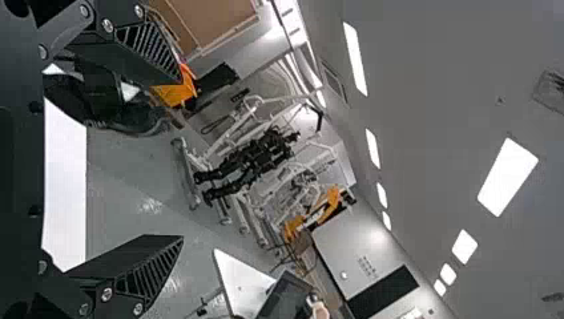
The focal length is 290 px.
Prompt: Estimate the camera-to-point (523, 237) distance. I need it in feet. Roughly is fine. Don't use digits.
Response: Ten feet

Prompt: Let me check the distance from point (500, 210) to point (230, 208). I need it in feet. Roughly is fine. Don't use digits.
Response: Eleven feet

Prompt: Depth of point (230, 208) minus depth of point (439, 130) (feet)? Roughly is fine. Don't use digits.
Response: Three feet

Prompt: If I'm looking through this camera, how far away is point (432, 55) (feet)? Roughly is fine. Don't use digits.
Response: Nine feet

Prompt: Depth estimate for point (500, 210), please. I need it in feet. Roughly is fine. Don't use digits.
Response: Ten feet

